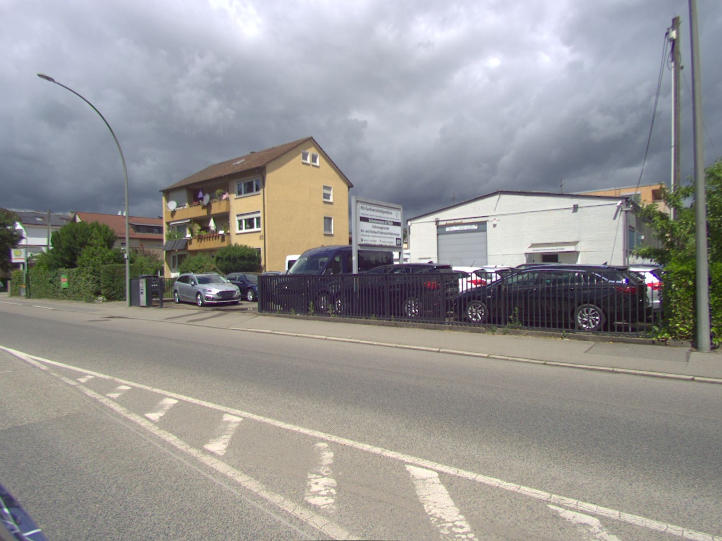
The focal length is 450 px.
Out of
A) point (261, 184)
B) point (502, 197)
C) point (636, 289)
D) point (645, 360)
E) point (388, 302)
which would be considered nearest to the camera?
point (645, 360)

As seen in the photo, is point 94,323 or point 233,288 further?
point 233,288

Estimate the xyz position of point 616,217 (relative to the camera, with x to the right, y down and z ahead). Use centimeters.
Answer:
(1525, -313, 2724)

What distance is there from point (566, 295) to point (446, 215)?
24299mm

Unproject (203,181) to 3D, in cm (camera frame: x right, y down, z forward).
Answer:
(-1324, -724, 3750)

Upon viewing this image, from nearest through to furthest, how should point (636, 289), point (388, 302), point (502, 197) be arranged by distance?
point (636, 289) → point (388, 302) → point (502, 197)

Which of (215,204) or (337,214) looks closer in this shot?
(215,204)

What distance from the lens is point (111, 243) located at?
28.2 metres

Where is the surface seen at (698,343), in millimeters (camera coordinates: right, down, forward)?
(6023, 1266, 8172)

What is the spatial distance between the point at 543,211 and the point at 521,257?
3.26 meters

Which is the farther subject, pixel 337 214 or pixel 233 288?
pixel 337 214

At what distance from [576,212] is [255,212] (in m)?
22.4

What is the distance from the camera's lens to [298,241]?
35.9 m

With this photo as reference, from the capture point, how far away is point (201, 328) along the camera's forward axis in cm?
1364

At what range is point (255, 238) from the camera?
112ft

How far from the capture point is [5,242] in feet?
153

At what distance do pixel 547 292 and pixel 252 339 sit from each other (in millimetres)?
6987

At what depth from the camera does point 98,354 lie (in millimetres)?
8527

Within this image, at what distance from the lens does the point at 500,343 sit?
9.21 m

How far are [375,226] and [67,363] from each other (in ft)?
30.3

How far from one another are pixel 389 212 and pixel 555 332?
6.97m

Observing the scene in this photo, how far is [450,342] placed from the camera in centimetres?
964

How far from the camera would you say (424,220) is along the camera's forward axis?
35219mm
